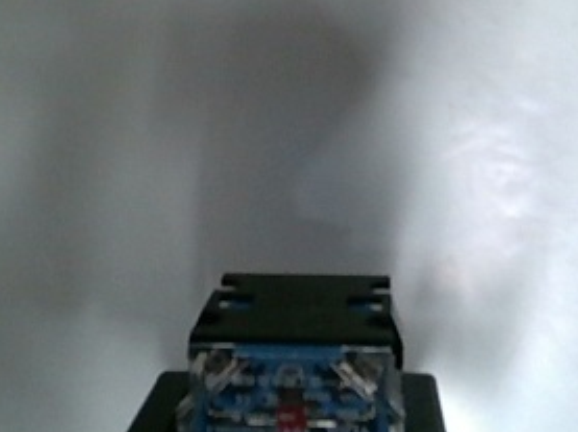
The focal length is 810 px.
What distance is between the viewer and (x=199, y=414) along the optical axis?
0.131 metres

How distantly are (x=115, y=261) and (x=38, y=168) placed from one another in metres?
0.030

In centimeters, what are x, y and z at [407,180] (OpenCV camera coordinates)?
(3.0, -0.9, 20.2)

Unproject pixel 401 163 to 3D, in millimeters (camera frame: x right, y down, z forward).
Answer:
(28, -13, 202)

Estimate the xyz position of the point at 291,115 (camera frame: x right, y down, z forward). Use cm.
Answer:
(0.1, -2.5, 20.1)

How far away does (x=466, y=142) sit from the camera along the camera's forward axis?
0.201 metres

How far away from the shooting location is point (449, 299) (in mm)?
204

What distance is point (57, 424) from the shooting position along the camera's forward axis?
0.680ft

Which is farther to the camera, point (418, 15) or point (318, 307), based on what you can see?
point (418, 15)

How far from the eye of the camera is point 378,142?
0.660 ft

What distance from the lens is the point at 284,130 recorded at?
0.660 ft

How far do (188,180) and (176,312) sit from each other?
32 millimetres

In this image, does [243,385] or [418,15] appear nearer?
[243,385]

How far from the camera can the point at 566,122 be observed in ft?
0.658

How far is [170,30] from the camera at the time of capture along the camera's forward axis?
19.7 centimetres

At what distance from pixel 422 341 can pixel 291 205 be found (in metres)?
0.047

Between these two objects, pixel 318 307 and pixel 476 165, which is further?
pixel 476 165

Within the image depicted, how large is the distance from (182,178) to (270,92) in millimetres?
30

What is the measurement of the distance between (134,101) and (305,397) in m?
0.099

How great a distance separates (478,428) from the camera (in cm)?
20.6

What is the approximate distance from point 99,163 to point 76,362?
4.9cm
